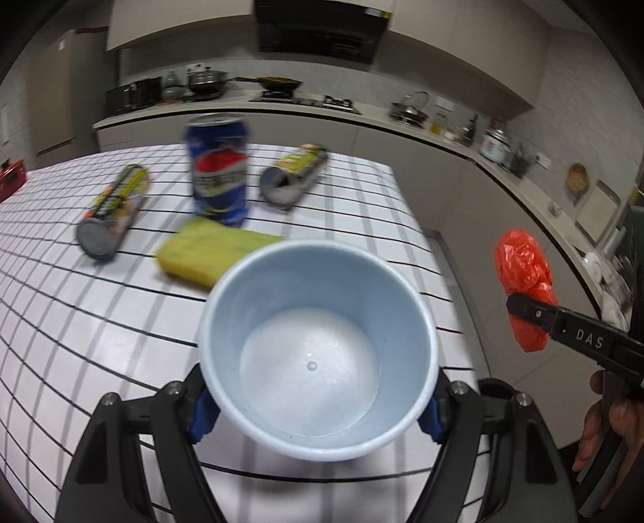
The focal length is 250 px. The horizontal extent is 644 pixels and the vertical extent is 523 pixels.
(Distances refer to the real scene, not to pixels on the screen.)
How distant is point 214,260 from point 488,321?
1513mm

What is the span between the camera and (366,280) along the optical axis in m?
0.106

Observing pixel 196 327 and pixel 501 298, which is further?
pixel 501 298

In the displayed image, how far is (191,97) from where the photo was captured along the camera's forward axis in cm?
127.0

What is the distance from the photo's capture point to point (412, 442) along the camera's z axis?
12.4 centimetres

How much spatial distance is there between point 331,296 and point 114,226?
0.214 meters

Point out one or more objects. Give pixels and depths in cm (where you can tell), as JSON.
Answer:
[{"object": "kitchen counter", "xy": [379, 119], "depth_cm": 130.6}, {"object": "yellow sponge", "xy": [213, 252], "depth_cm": 18.3}, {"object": "checked table", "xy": [101, 322]}, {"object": "blue paper cup", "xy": [318, 350], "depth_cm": 11.2}, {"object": "blue Pepsi can", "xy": [219, 169], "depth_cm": 18.3}]

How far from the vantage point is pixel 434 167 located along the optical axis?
143.1 cm

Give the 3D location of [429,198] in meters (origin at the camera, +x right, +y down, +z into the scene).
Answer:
(0.846, -0.564, 1.614)

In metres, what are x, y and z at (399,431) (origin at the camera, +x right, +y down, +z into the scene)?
(0.028, 0.050, 0.064)

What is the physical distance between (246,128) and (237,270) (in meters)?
0.164

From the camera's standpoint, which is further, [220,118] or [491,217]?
[491,217]

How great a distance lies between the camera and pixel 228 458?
0.104 metres

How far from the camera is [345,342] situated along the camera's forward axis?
114mm

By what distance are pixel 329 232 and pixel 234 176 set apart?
11.4 centimetres

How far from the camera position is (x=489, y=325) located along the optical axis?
1164mm

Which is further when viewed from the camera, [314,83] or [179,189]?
[314,83]

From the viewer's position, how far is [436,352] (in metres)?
0.080
